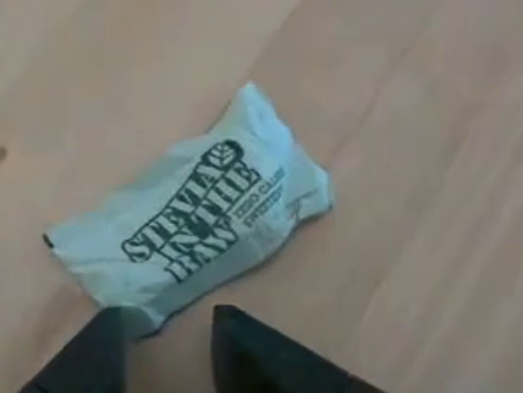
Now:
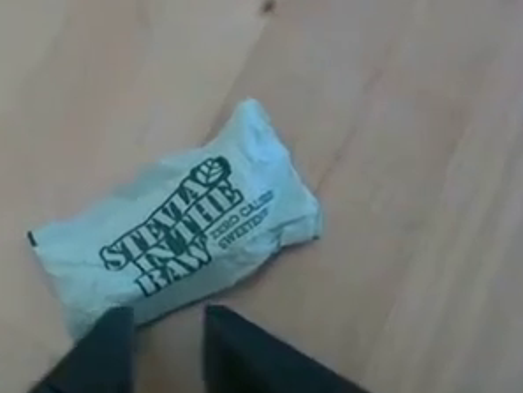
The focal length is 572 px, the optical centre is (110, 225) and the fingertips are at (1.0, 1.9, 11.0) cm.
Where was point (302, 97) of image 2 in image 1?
[323, 76]
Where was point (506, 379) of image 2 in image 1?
[481, 369]
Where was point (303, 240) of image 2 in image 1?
[319, 211]
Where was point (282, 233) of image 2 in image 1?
[299, 207]
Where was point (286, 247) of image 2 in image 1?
[304, 220]
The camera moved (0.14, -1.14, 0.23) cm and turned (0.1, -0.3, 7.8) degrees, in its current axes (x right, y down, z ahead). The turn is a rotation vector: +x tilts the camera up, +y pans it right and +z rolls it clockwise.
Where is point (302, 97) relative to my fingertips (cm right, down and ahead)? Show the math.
Same point in image 1: (323, 76)
Lens distortion: small
Corrected for the turn = (323, 76) rotated by (-0.1, 0.3, -7.8) degrees = (304, 49)
Disparity in y = 49 - 97 = -48 px
Pixels from centre = 49 - 225 = -176 px
Depth = (focal length * move down - pixels from centre * move ahead) / disparity = (572 * (-1.14) - (-176) * 0.23) / (-48) = (-652.08 - (-40.48)) / (-48) = -611.6 / (-48) = 12.7 cm
Right of the camera = (x - centre x) * depth / focal length = (302 - 110) * 12.7 / 572 = 4.3 cm
Down from the camera = (y - centre y) * depth / focal length = (97 - 225) * 12.7 / 572 = -2.8 cm
From the fingertips = (right, down, depth) - fingertips = (4.3, -2.8, 12.7) - (1.0, 1.9, 11.0) = (3.3, -4.7, 1.7) cm
Between the fingers? no
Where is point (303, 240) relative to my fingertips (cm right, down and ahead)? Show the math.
Same point in image 1: (319, 211)
Lens distortion: small
Corrected for the turn = (319, 211) rotated by (-0.1, 0.3, -7.8) degrees = (319, 183)
Disparity in y = 183 - 240 = -57 px
Pixels from centre = 183 - 225 = -42 px
Depth = (focal length * move down - pixels from centre * move ahead) / disparity = (572 * (-1.14) - (-42) * 0.23) / (-57) = (-652.08 - (-9.66)) / (-57) = -642.42 / (-57) = 11.3 cm
Right of the camera = (x - centre x) * depth / focal length = (303 - 110) * 11.3 / 572 = 3.8 cm
Down from the camera = (y - centre y) * depth / focal length = (240 - 225) * 11.3 / 572 = 0.3 cm
From the fingertips = (right, down, depth) - fingertips = (3.8, 0.3, 11.3) - (1.0, 1.9, 11.0) = (2.8, -1.6, 0.3) cm
Between the fingers? maybe
